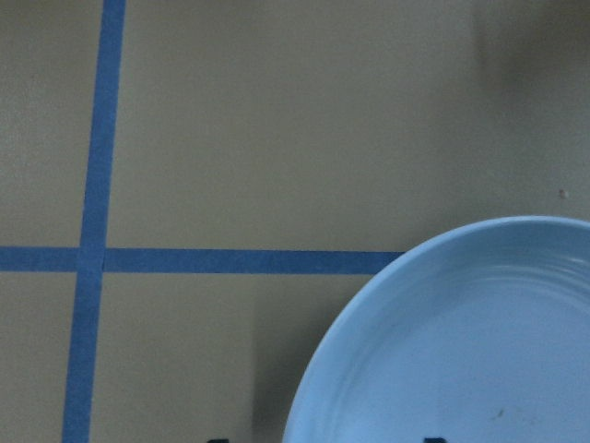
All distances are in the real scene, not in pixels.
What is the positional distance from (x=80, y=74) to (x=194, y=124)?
0.178 feet

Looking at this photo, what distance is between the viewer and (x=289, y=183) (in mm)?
186

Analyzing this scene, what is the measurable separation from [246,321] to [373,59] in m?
0.132

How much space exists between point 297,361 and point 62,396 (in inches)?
3.58

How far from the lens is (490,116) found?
0.656ft

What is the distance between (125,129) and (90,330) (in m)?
0.084

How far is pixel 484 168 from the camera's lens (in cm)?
19.5

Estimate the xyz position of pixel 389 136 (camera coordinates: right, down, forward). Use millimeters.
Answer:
(42, -40, 194)

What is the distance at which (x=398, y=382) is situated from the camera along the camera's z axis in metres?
0.171

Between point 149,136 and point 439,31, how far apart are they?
0.144 metres

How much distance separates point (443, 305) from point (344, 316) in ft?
0.153

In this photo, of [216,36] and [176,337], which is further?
[216,36]

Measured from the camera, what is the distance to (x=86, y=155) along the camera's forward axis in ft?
0.591

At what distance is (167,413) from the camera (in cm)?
16.5

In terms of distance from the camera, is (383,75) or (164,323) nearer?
(164,323)

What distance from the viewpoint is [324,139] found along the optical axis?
0.191 meters

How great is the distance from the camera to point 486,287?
17.8cm

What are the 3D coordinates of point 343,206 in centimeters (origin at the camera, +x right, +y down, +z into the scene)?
(2.1, -0.8, 18.6)

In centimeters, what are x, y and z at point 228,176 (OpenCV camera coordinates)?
(-2.9, -2.0, 18.4)

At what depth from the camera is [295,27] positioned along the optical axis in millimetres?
199

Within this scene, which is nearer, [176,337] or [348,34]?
[176,337]
